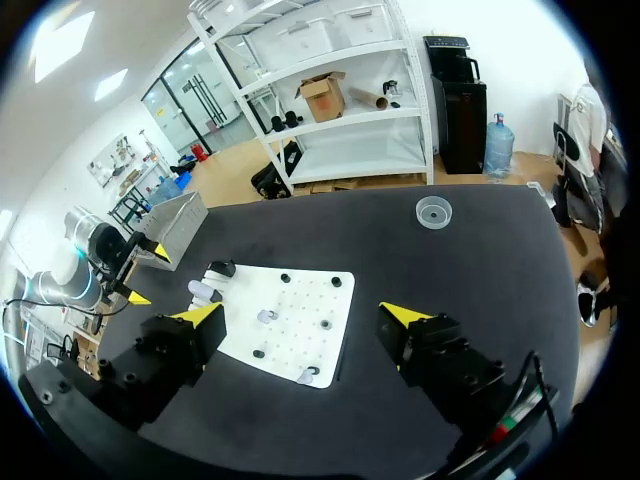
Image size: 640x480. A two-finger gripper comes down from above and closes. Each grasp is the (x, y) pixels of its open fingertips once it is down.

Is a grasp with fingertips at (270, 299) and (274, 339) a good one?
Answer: Yes

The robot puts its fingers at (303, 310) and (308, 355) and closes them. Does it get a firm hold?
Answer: No

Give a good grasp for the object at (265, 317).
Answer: [[261, 330], [278, 305]]

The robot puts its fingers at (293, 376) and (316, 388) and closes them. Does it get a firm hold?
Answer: Yes

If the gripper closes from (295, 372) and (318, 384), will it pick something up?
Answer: Yes

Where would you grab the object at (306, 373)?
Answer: [[292, 367], [322, 387]]

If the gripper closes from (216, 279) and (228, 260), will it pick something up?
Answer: Yes

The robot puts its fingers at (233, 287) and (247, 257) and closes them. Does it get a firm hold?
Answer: No

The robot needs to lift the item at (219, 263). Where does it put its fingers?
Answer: [[211, 274], [238, 272]]

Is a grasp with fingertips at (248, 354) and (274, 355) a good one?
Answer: Yes

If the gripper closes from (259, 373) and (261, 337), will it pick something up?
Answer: Yes

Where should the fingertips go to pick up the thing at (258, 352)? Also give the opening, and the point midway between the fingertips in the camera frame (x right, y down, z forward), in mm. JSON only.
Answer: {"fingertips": [[260, 366], [262, 344]], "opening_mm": 32, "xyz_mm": [-62, 164, 245]}

